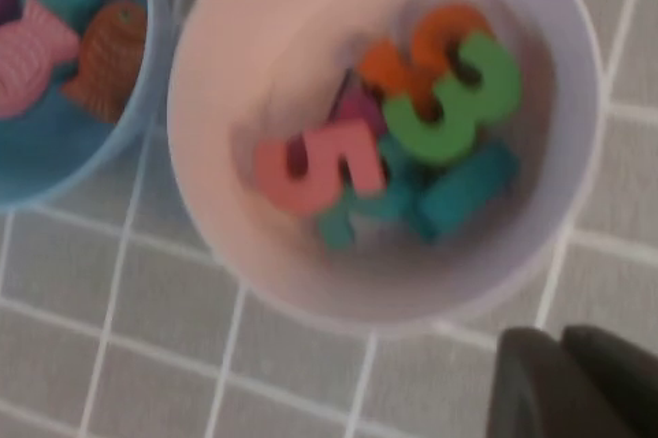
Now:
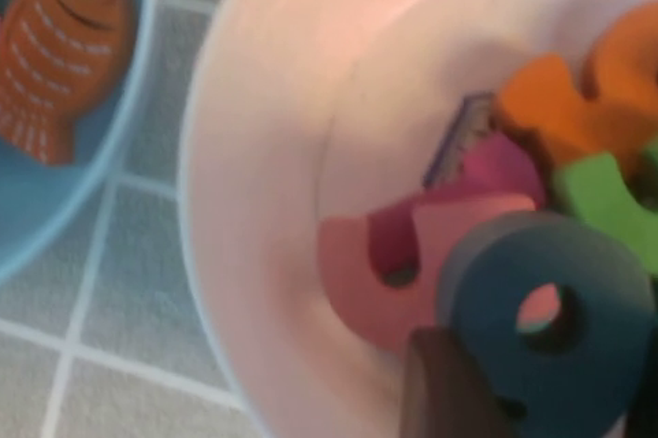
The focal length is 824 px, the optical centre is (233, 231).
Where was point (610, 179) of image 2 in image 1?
[407, 108]
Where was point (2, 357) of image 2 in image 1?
[89, 243]
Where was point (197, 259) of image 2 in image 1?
[179, 159]
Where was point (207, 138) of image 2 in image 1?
[184, 96]
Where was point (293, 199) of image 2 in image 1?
[247, 133]
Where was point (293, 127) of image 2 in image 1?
[244, 91]
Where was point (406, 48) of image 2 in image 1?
[312, 42]
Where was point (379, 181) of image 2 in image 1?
[300, 122]
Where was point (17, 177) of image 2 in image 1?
[94, 131]
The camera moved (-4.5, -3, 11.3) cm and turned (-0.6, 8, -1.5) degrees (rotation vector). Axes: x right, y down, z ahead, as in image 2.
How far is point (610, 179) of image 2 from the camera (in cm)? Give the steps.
Same point in image 1: (407, 108)
Lens distortion: small
Corrected for the turn = (407, 108) rotated by (0.6, -8, 1.5) degrees = (293, 105)
Shift in x = 293 - 610 = -317 px
Pixels from centre = 293 - 233 = 60 px
Depth = (focal length * move right - pixels from centre * move ahead) / shift = (824 * (-4.5) - 60 * 11.3) / (-317) = (-3708 - 678) / (-317) = -4386 / (-317) = 13.8 cm
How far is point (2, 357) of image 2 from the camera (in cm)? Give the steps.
Same point in image 1: (89, 243)
Lens distortion: small
Corrected for the turn = (89, 243) rotated by (0.6, -8, 1.5) degrees = (-33, 229)
Shift in y = 229 - 357 = -128 px
Pixels from centre = 229 - 231 = -2 px
Depth = (focal length * move down - pixels from centre * move ahead) / shift = (824 * (-3) - (-2) * 11.3) / (-128) = (-2472 - (-22.6)) / (-128) = -2449.4 / (-128) = 19.1 cm
